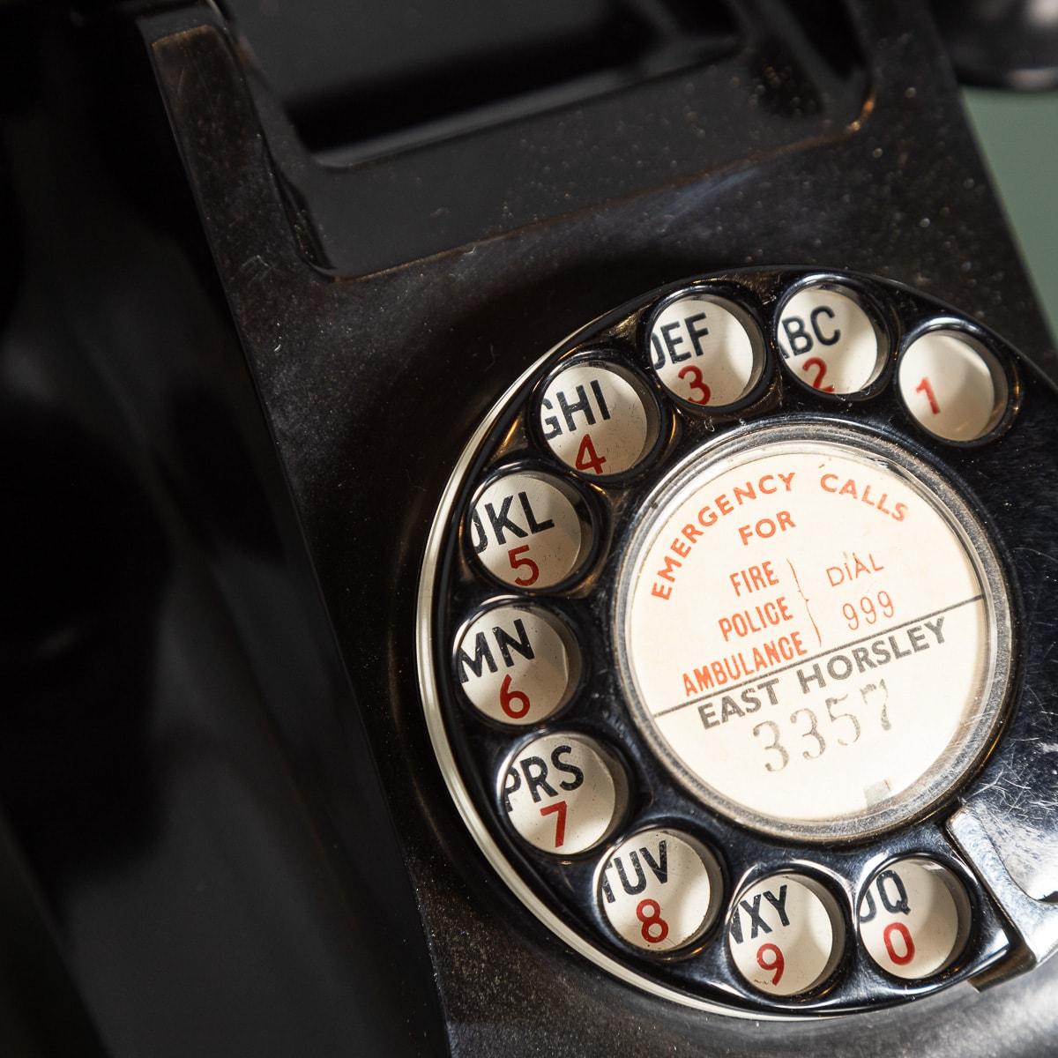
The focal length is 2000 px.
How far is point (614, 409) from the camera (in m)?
0.198
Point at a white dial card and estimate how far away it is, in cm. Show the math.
Pixel: (809, 637)
Opposite edges: (714, 456), (908, 811)
Size in the image = √((908 - 714)² + (811 - 456)²) = 405 px
Actual size ≈ 3.9 cm
Distance from the camera = focal length · actual size / size in the image = 2000 · 3.9 / 405 = 19.3 cm
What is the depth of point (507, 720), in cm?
18.9
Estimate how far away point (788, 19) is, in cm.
21.5
